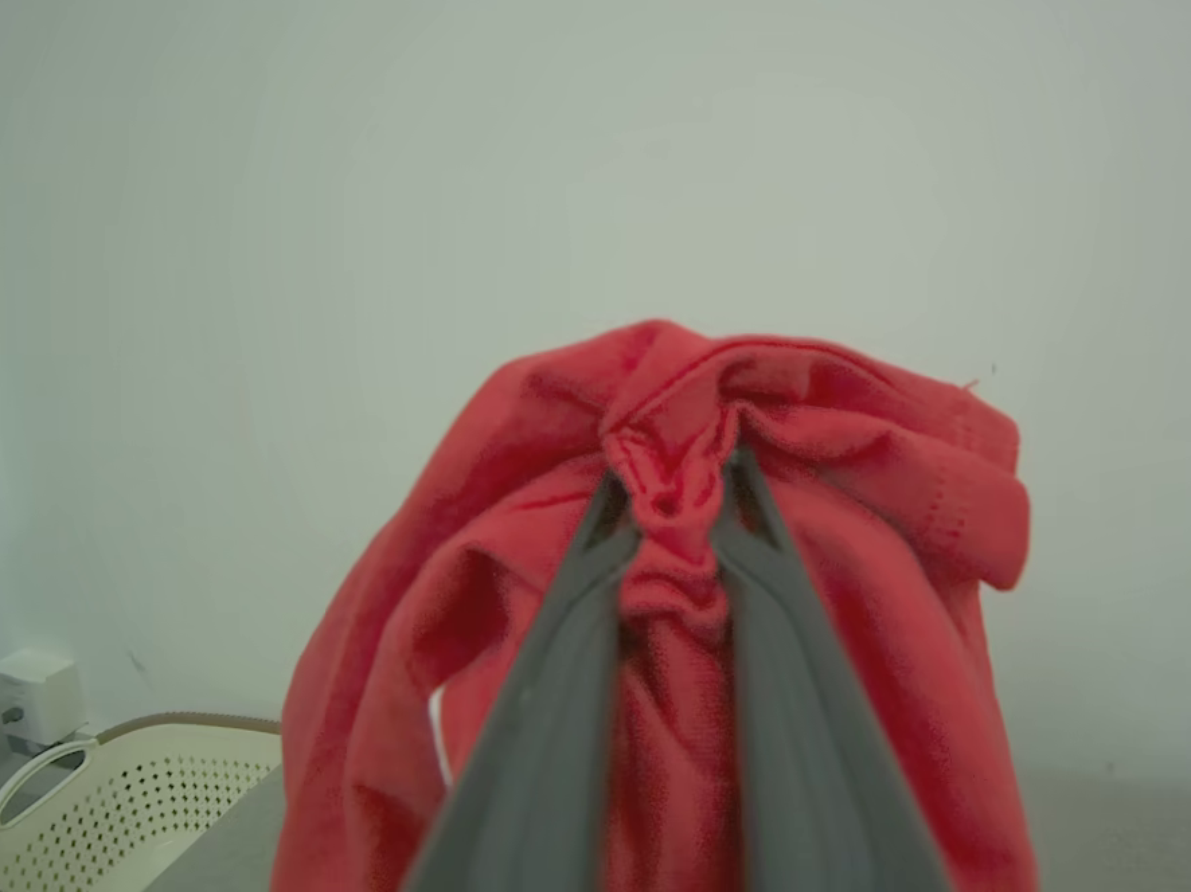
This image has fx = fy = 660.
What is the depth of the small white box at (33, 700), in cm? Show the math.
Real span ≈ 8.6 cm
Endpoints: (0, 708), (81, 690)
Span in the image = √((81 - 0)² + (708 - 690)²) = 83 px
Depth = focal length × real span / span in the image = 660 × 8.6 / 83 = 68.4 cm
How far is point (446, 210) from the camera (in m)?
0.523
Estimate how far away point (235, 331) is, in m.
0.570
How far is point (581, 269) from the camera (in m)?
0.511
